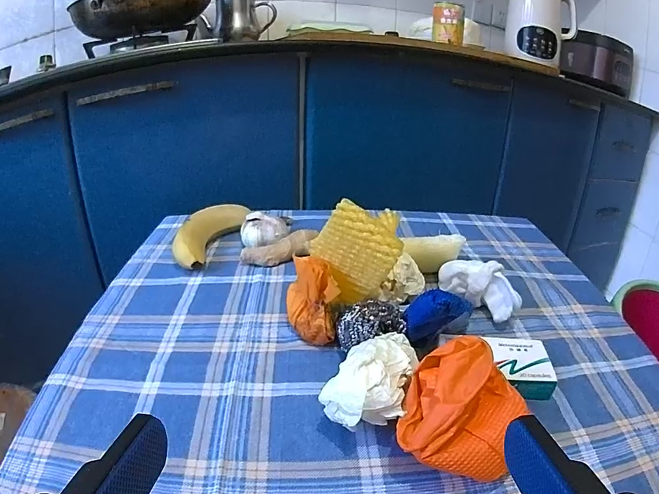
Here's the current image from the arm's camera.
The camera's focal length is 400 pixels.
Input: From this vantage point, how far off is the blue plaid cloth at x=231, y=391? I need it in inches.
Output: ~10.8 in
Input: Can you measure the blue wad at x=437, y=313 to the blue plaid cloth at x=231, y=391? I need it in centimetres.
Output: ~15.4 cm
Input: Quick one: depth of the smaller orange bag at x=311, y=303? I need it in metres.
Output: ~0.315 m
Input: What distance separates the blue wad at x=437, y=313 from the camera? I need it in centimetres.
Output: ~27.1 cm
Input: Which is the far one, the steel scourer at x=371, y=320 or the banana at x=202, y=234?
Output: The banana
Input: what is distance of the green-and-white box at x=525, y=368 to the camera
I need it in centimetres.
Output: ~27.3 cm
